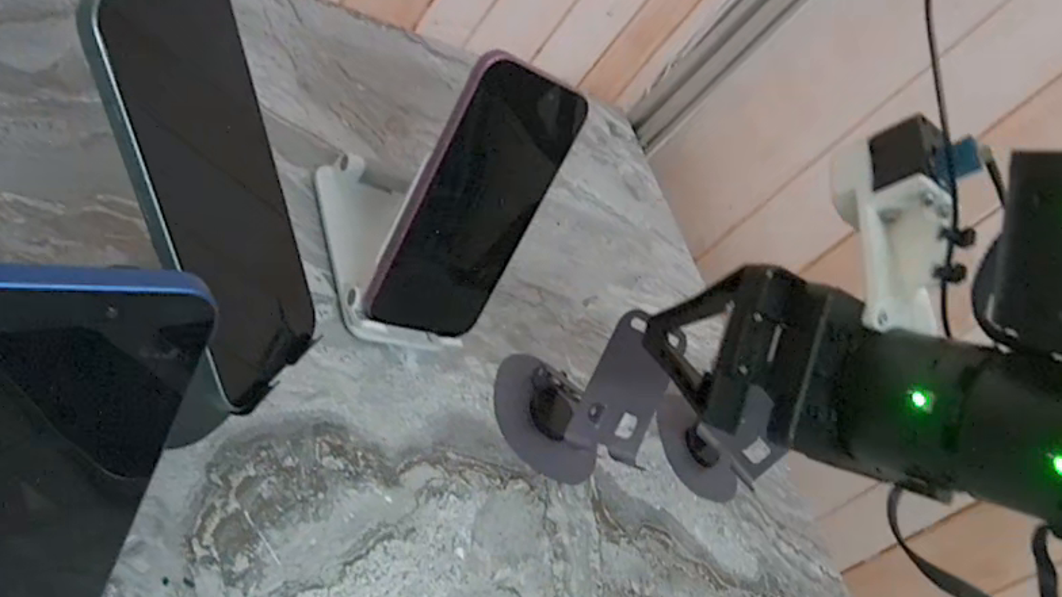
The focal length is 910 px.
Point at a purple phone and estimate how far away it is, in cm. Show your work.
Position in the image: (476, 202)
Edges: (408, 330), (541, 73)
Size in pixels = sqrt((541 - 408)^2 + (330 - 73)^2) = 289 px
Actual size: about 14.7 cm
Depth = focal length * actual size / size in pixels = 910 * 14.7 / 289 = 46.3 cm
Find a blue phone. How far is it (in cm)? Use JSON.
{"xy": [11, 452], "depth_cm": 23.3}
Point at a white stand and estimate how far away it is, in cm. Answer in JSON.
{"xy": [343, 229], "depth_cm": 51.2}
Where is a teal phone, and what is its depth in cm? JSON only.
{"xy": [201, 172], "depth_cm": 33.3}
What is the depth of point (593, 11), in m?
0.771
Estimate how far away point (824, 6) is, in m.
0.808
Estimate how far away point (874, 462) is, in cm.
38.5
